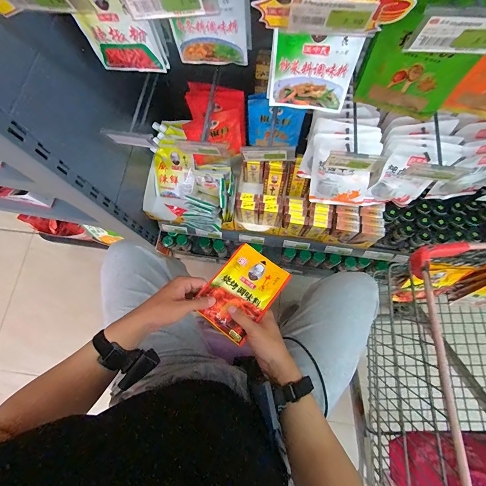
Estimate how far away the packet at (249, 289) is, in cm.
51.1
